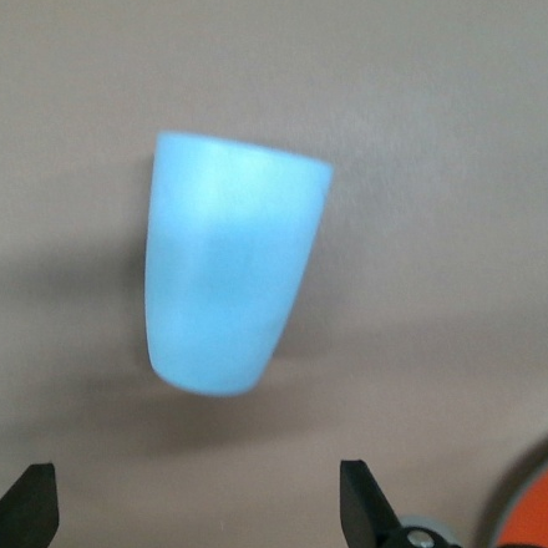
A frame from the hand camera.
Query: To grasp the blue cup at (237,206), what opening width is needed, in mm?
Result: Close to 67mm.
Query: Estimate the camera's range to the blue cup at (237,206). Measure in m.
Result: Approximately 0.184m.
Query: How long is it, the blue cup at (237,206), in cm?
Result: Roughly 10.8cm at its longest.
